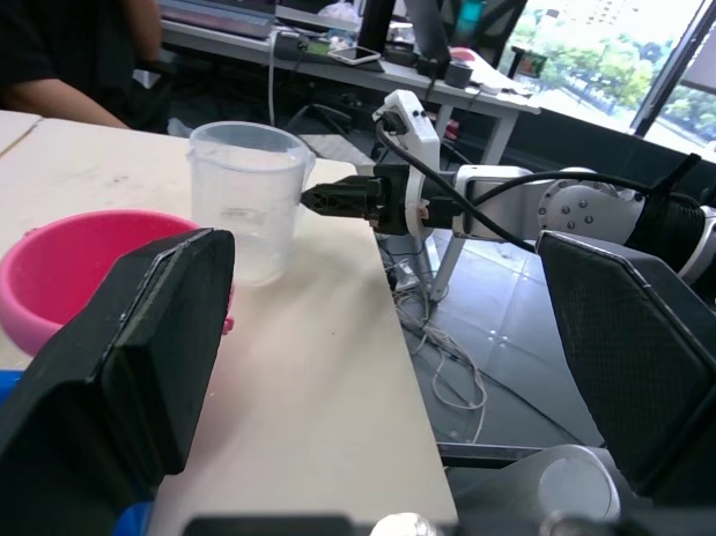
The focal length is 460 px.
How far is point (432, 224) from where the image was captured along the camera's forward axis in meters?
0.398

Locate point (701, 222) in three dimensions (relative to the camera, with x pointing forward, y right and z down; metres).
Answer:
(0.305, 0.234, -0.031)

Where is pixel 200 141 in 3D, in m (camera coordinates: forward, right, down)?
(0.345, -0.120, -0.096)

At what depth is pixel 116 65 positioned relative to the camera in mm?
885

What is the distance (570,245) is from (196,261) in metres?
0.070

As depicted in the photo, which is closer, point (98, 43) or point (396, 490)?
point (396, 490)

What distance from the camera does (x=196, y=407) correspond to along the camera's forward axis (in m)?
0.077

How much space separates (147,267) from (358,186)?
344 mm

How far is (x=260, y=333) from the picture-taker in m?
0.349

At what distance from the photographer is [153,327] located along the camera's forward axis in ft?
0.198

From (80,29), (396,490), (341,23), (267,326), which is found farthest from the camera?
(341,23)

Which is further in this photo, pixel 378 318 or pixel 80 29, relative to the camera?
pixel 80 29

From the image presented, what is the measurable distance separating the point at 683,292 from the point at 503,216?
1.005 feet

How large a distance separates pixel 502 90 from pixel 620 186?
785 millimetres

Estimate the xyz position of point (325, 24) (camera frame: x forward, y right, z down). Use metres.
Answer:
(1.144, -0.083, -0.617)

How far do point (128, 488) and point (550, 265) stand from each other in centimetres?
8.7

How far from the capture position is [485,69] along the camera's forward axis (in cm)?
111.2

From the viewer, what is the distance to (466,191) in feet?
1.213

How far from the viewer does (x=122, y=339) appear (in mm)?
58

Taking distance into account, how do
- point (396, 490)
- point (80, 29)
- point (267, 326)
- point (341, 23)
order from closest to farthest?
1. point (396, 490)
2. point (267, 326)
3. point (80, 29)
4. point (341, 23)

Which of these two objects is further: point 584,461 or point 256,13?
point 256,13

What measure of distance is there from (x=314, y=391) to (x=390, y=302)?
116 millimetres

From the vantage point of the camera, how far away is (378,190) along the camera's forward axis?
0.395 m
